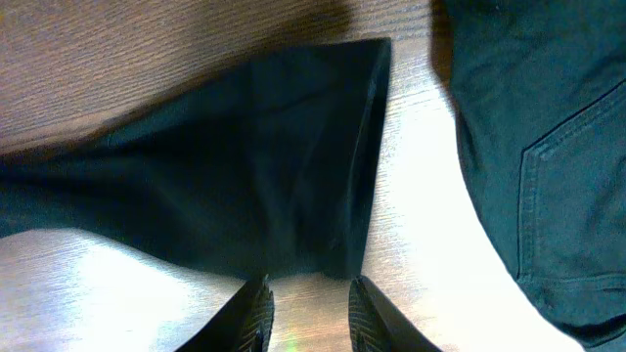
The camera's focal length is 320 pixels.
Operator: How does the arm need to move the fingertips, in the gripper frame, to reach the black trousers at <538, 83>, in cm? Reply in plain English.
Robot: The hand-frame displacement from the fingertips to the black trousers at <538, 83> is 12.8 cm right, 4.5 cm up and 11.1 cm forward.
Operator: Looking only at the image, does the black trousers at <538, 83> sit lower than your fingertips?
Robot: No.
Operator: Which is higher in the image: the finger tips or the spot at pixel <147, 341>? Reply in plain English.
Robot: The finger tips are higher in the image.
